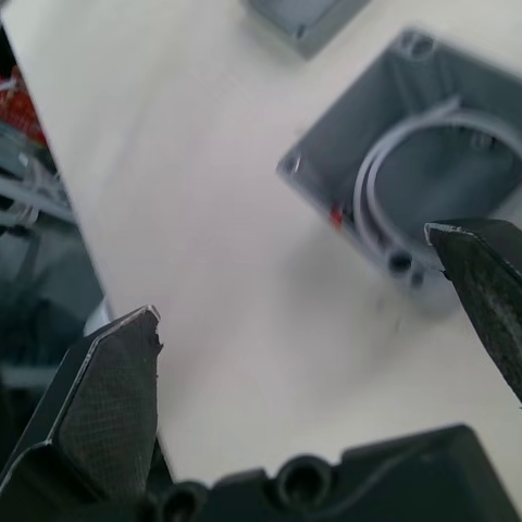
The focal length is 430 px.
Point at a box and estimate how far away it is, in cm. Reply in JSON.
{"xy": [450, 163], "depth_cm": 16.1}
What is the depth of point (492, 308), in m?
0.080
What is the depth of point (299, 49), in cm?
24.0
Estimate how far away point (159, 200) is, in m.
0.237
